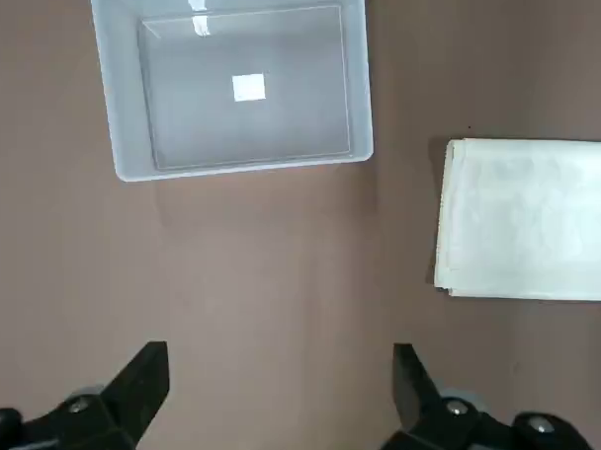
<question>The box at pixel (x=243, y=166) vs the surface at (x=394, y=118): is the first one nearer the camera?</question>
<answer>Yes</answer>
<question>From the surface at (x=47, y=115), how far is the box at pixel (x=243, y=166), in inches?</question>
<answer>~12.7 inches</answer>
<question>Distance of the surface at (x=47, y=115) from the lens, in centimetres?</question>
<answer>56.8 centimetres from the camera.</answer>
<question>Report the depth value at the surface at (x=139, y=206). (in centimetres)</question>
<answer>About 58.6 centimetres from the camera.</answer>
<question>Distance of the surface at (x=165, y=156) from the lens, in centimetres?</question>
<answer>It's roughly 57.7 centimetres from the lens.</answer>
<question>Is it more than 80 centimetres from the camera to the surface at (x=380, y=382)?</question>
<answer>No</answer>
